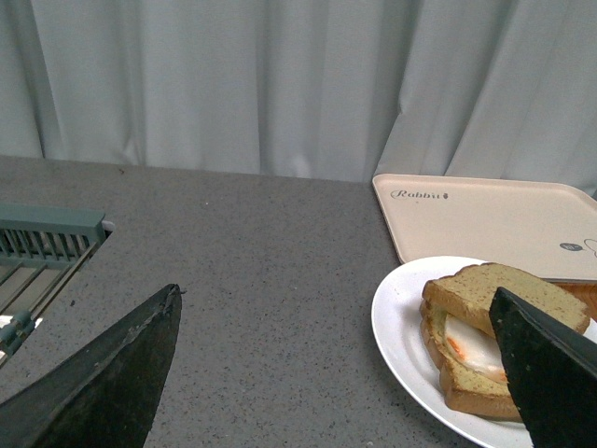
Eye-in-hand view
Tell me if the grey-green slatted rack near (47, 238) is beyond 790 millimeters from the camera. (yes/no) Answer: No.
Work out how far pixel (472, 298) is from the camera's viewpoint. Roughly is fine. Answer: ~322 millimeters.
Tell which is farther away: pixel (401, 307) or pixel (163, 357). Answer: Pixel (401, 307).
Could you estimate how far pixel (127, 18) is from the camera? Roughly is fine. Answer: ~555 millimeters.
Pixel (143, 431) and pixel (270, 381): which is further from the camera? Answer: Pixel (270, 381).
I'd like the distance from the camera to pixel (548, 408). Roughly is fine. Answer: ~78 millimeters.
